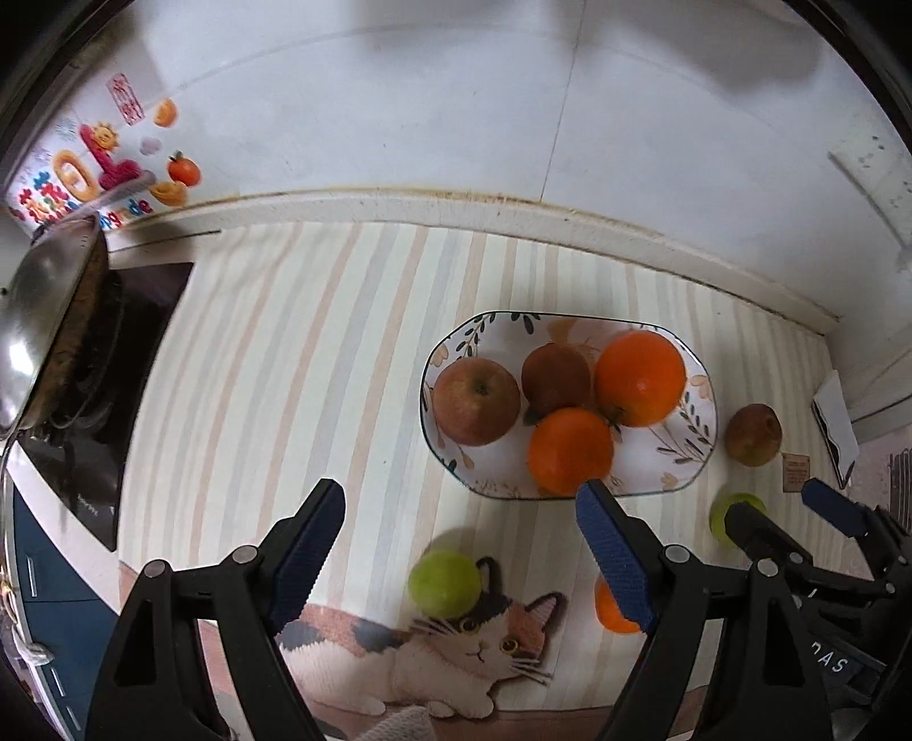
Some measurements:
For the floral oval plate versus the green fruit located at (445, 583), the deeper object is the floral oval plate.
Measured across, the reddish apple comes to 6.3cm.
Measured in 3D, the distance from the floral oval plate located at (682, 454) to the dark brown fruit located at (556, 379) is 15.2cm.
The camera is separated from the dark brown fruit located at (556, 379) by 25.3cm.
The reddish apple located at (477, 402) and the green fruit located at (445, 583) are 12.4cm apart.
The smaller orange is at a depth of 22.4cm.
